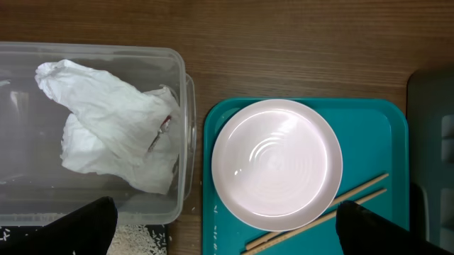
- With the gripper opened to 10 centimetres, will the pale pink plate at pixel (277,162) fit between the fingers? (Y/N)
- N.
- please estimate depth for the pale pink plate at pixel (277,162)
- 34.2 centimetres.
